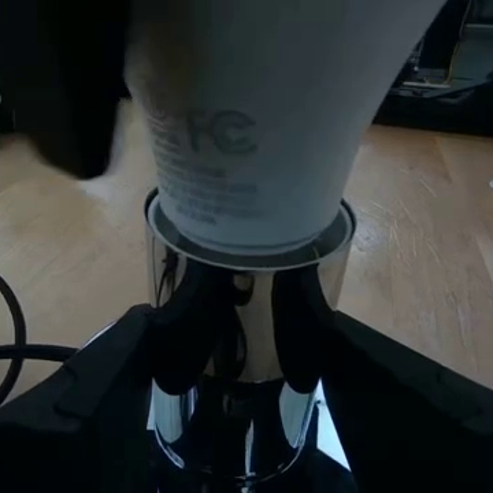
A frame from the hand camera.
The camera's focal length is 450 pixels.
To point right at the chrome socket stem at (234, 396), I need to shift 0.002 m left and 0.005 m down.
